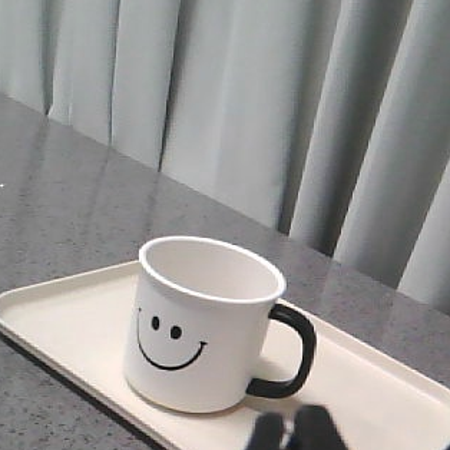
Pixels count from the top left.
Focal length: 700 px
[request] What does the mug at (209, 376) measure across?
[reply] 117 mm or so.
